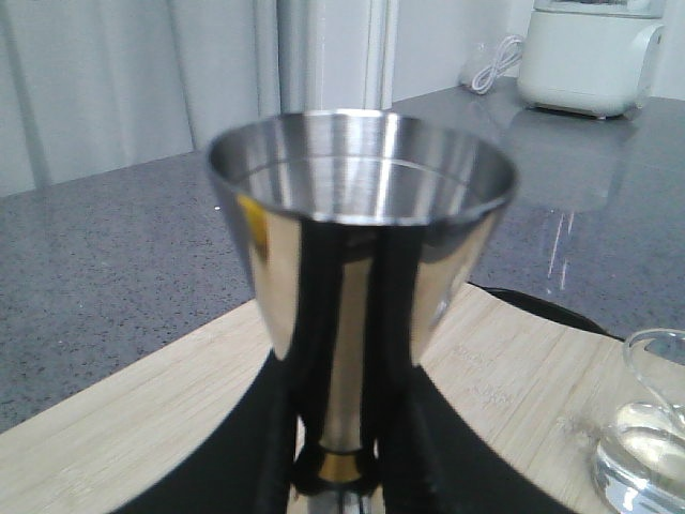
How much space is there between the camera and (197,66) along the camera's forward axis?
631mm

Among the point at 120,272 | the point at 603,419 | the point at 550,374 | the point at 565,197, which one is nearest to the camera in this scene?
the point at 603,419

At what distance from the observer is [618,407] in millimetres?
255

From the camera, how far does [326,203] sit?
0.102 meters

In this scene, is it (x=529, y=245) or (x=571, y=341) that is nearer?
(x=571, y=341)

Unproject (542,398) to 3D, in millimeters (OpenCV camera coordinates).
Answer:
(97, 79, 258)

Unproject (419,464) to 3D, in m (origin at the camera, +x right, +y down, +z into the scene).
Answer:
(0.010, 0.031, 0.071)

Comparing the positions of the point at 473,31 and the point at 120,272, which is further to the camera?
the point at 473,31

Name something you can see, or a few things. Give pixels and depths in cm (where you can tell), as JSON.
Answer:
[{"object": "white appliance", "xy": [589, 53], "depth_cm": 85.6}, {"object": "beaker", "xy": [648, 449]}, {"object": "jigger", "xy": [358, 213]}]

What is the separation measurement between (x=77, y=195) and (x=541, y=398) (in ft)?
1.451

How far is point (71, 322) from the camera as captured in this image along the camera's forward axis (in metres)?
0.324

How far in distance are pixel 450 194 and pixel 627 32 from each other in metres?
0.892

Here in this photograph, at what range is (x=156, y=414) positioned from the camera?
0.237 meters

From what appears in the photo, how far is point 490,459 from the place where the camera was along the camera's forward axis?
7.1 cm

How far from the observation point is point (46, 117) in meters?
0.533

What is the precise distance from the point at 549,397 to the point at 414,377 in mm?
198

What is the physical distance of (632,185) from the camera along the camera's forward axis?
60.6 cm

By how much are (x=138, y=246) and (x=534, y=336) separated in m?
0.297
